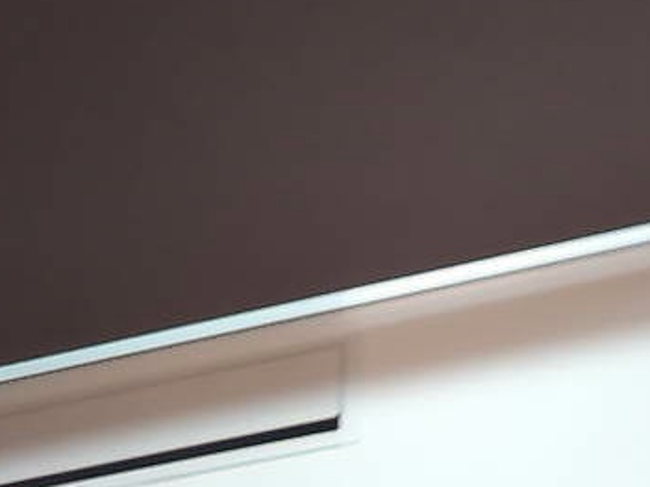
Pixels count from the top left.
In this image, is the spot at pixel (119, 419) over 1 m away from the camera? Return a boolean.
False
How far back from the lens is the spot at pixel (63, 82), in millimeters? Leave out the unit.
538
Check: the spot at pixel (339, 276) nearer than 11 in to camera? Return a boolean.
False
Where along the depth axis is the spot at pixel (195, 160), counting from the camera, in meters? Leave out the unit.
0.57
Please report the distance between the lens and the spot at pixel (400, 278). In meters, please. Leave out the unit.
0.62
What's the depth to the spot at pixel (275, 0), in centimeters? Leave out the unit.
50
